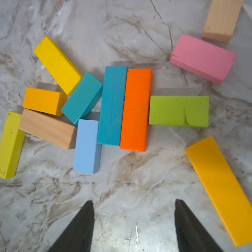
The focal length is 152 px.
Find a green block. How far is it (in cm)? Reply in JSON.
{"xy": [179, 112], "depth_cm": 15.9}
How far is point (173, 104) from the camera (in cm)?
16.1
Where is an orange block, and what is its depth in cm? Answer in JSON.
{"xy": [136, 109], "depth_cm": 17.2}
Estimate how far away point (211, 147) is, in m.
0.15
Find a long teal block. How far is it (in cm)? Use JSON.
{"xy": [112, 105], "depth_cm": 18.0}
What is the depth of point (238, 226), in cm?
13.7
